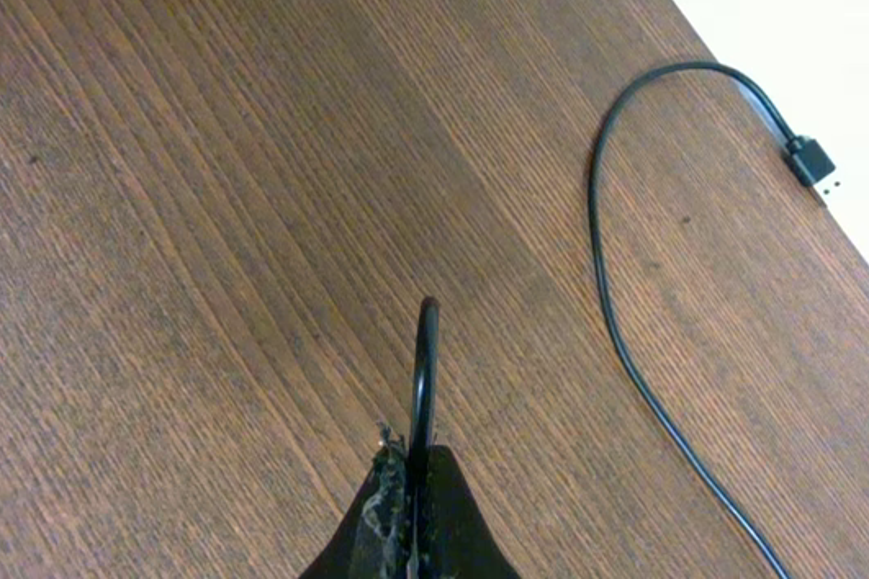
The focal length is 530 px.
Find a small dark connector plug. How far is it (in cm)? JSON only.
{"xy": [809, 162], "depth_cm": 23.8}
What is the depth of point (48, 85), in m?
0.16
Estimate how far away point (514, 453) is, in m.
0.17
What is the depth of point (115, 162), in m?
0.16
